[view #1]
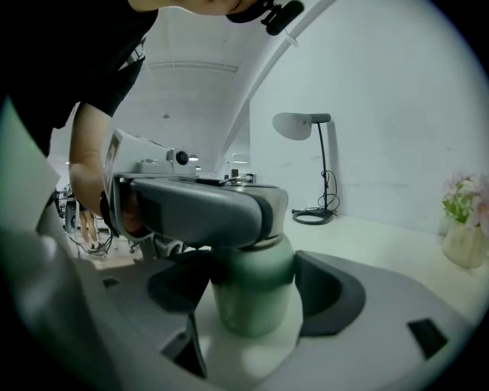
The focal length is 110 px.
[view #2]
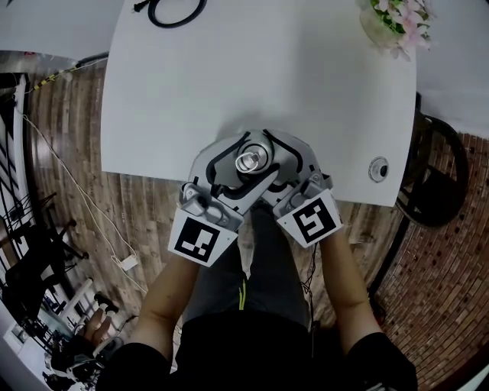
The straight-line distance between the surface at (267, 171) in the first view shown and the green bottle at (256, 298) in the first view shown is 1.052 metres.
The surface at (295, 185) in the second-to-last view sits 0.719 metres from the camera.
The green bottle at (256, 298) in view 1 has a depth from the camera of 0.062 metres.
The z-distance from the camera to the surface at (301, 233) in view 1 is 0.302 metres.
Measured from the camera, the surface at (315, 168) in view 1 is 0.561 metres away.
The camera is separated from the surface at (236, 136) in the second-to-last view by 2.717 metres.
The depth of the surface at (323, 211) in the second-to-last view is 0.440 metres.
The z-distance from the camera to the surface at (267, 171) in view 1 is 1.056 metres.
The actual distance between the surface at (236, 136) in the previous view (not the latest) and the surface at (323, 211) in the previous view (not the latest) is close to 2.832 metres.
